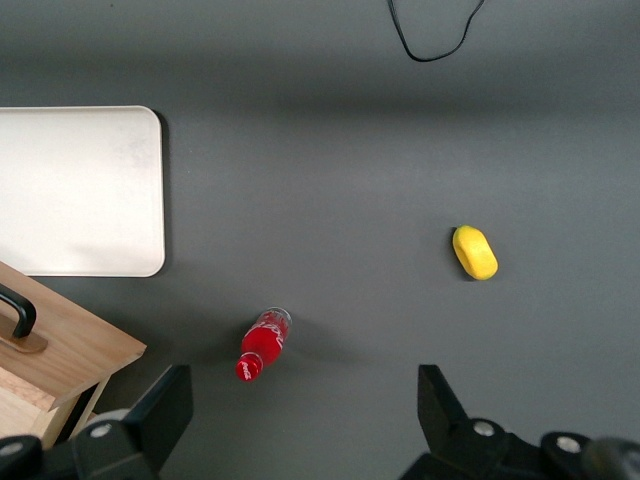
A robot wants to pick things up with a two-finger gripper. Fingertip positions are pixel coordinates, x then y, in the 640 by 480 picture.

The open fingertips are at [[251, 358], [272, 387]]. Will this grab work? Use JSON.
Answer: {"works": false, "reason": "finger_hits_object"}

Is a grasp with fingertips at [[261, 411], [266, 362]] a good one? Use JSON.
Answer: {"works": false, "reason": "finger_hits_object"}

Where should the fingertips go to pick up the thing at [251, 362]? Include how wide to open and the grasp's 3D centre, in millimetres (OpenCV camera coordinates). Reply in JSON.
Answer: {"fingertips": [[235, 350], [271, 370]], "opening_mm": 50, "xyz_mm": [-86, 145, 465]}

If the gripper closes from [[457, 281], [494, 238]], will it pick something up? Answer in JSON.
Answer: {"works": true}

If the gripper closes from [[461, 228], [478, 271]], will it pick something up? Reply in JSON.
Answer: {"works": false, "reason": "finger_hits_object"}

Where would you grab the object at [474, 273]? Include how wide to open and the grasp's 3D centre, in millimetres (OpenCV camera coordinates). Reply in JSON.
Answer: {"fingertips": [[449, 270], [492, 234]], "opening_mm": 83, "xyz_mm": [222, 19, 582]}

